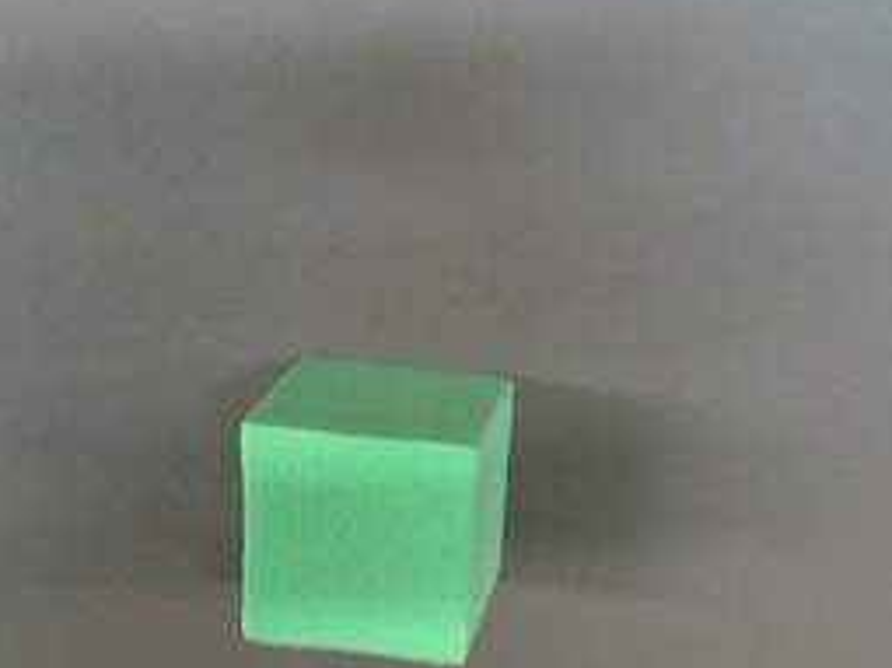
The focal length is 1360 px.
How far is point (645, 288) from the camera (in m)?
0.371
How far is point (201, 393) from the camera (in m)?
0.391
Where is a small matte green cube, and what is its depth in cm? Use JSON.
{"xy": [376, 466], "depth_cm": 33.1}
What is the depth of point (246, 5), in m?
0.349
